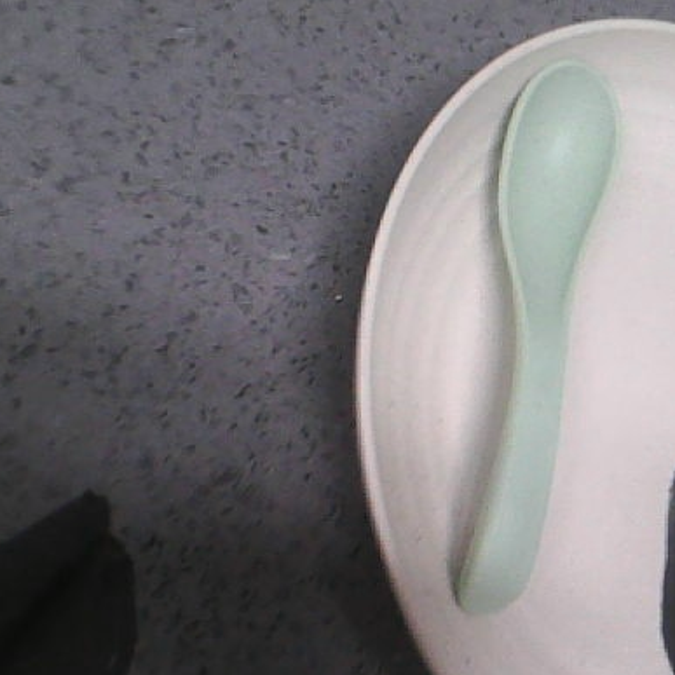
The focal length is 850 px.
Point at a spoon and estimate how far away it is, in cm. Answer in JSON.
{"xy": [560, 140], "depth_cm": 23.7}
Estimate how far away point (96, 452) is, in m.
0.19
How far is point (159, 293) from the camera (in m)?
0.20
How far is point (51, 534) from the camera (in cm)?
9.2
